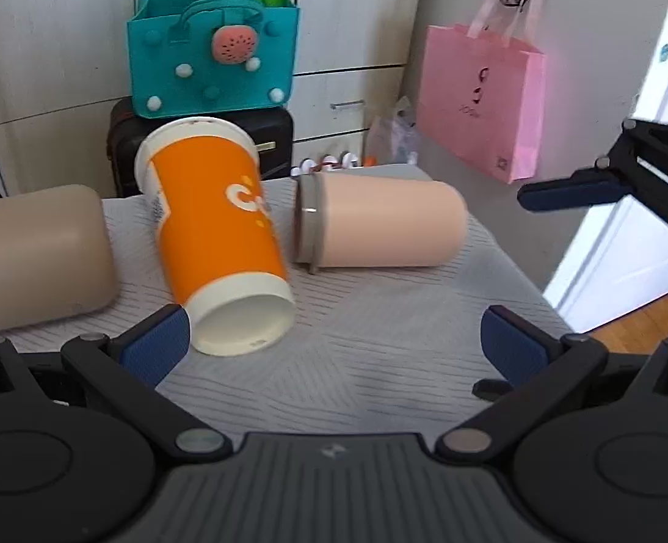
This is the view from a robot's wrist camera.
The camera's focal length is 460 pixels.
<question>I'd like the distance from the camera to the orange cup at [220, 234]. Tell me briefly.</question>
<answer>Close to 23.0 cm.</answer>
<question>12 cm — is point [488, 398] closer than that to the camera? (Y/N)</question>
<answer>N</answer>
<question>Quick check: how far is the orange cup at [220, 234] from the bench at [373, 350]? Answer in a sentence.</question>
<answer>That's roughly 11.2 cm.</answer>
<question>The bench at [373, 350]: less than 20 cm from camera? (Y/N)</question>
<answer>N</answer>
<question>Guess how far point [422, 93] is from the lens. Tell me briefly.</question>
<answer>Roughly 96.1 cm from the viewpoint.</answer>
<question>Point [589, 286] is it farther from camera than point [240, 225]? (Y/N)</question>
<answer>Y</answer>
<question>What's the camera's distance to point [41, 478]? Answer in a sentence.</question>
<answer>The camera is 4.9 cm from point [41, 478].</answer>
